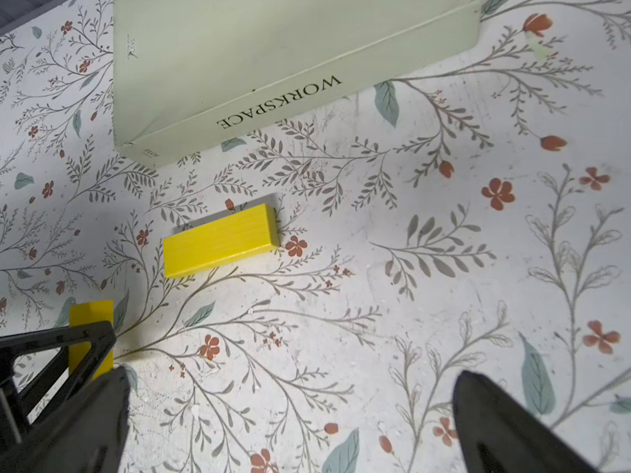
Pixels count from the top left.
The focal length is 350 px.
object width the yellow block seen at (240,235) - 0.031 m.
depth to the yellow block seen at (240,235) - 0.242 m.
